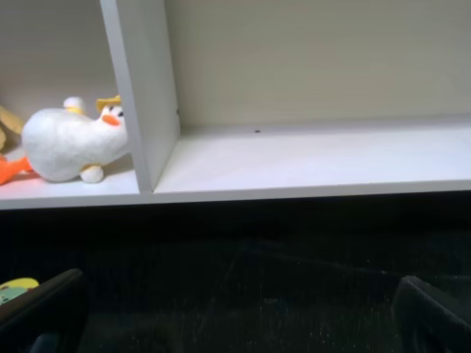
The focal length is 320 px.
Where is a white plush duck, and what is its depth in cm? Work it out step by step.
Position in the image: (72, 142)
Endpoints: (50, 109), (53, 180)
Size in pixels = √((53 - 50)² + (180 - 109)²) = 71 px
Real size ≈ 7.4 cm
Depth = focal length × real size / size in pixels = 320 × 7.4 / 71 = 33.4 cm
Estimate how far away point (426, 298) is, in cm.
8.2
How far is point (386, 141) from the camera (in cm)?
39.2
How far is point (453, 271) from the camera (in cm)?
32.2
